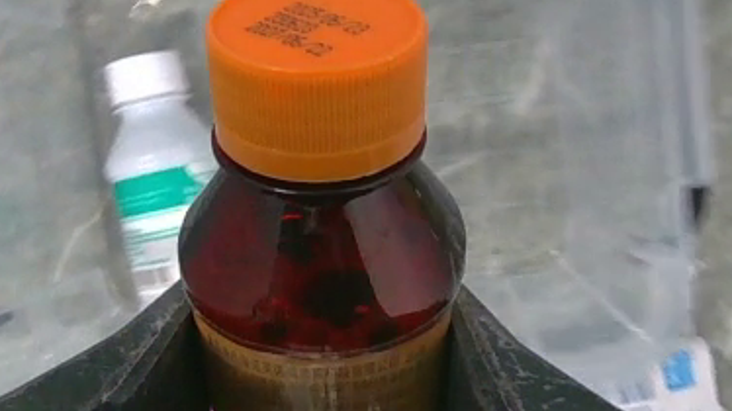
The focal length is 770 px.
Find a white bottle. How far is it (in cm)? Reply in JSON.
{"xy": [159, 167], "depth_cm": 28.0}
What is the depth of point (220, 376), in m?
0.12
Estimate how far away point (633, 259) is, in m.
0.22
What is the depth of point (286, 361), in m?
0.11
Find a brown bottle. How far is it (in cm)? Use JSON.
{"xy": [323, 243], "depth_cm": 10.0}
